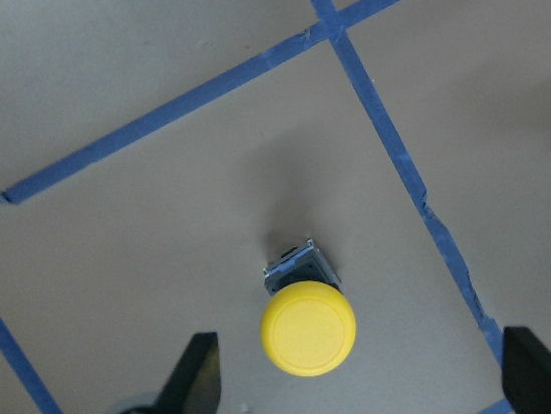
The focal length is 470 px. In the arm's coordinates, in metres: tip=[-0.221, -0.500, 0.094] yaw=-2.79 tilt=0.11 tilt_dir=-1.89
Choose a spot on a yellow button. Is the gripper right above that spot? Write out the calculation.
Yellow button: at (308, 324)
Where the gripper would land: (348, 316)
Offset right in the image: about -0.016 m
Offset up in the image: about -0.003 m
Image right, in the arm's axes = (cos(yaw), sin(yaw)) = (cos(-2.79), sin(-2.79)) = (-0.939, -0.344)
Image up, in the arm's axes = (-sin(yaw), cos(yaw)) = (0.344, -0.939)
Move = offset right * image right + offset up * image up = -0.016 * (-0.939, -0.344) + (-0.003) * (0.344, -0.939) = (0.014, 0.008) m
Target = tip + move = (-0.221, -0.500) + (0.014, 0.008) = (-0.207, -0.492) m
Distance to move = sqrt(0.014^2 + 0.008^2) = 0.016 m
Lined up (within 0.02 m)? 0.016 < 0.02, so yes
